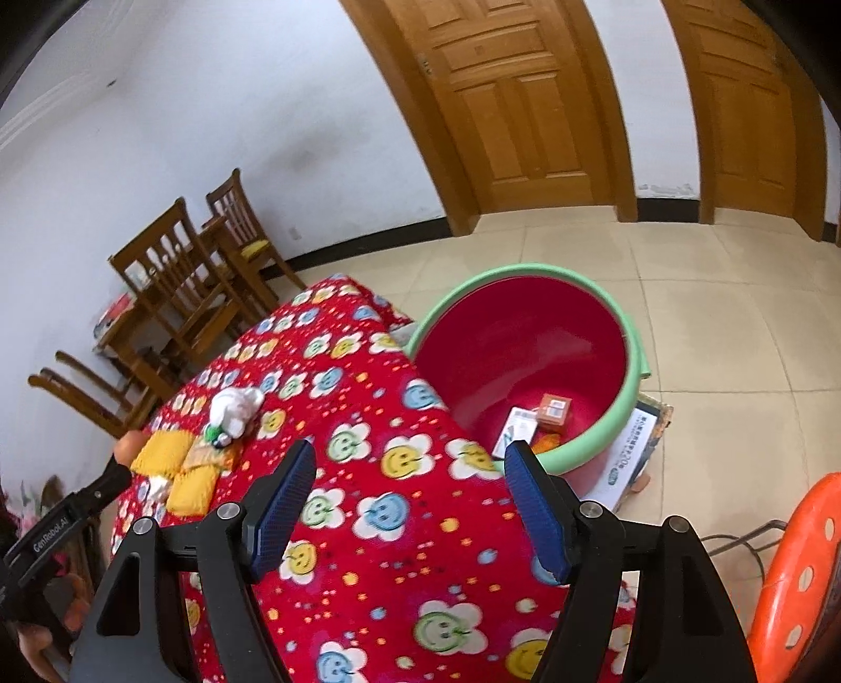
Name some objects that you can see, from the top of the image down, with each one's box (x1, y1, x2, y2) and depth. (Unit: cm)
1. wooden chair: [207, 168, 306, 290], 159.0 cm
2. wooden chair: [109, 198, 260, 368], 101.6 cm
3. red plastic bucket: [409, 264, 647, 474], 41.5 cm
4. white cloth toy: [209, 387, 264, 440], 28.5 cm
5. small orange box: [537, 394, 571, 433], 43.9 cm
6. white small box: [493, 407, 537, 459], 48.2 cm
7. yellow sponge: [130, 431, 195, 479], 31.3 cm
8. yellow sponge: [167, 464, 219, 517], 26.2 cm

